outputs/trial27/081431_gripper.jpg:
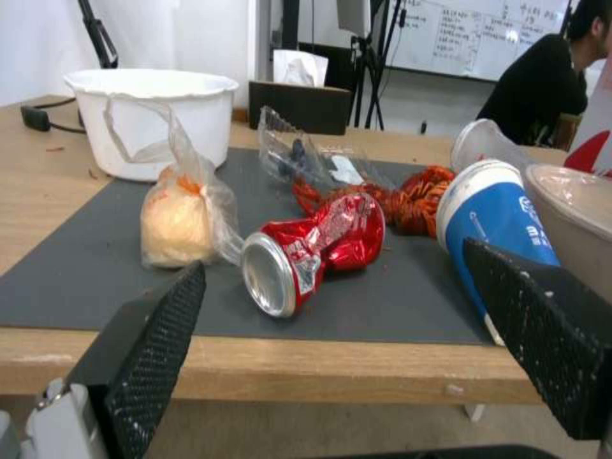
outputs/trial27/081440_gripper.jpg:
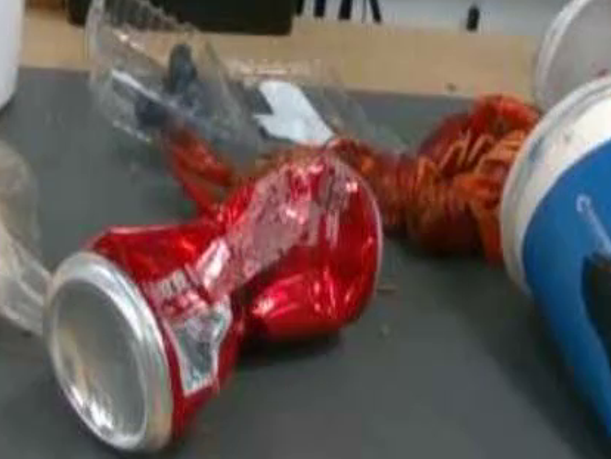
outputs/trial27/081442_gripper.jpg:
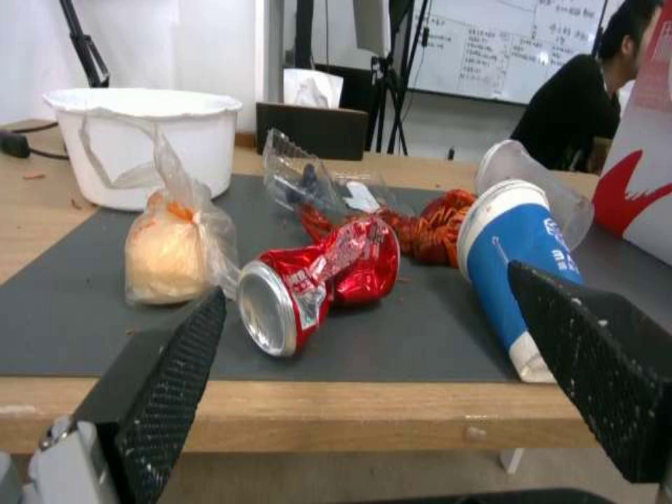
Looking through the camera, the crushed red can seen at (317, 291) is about 23.3 centimeters away.
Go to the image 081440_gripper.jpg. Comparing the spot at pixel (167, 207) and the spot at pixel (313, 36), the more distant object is the spot at pixel (313, 36).
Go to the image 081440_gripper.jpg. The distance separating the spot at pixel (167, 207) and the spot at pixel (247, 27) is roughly 36.4 centimeters.
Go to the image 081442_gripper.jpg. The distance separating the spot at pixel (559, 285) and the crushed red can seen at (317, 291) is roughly 15.8 centimeters.
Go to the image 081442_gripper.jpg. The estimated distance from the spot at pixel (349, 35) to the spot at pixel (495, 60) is 107.6 centimeters.
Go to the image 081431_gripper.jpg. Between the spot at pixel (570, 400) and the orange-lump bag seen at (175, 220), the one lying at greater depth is the orange-lump bag seen at (175, 220).
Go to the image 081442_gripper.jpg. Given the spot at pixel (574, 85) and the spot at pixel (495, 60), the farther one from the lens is the spot at pixel (495, 60).
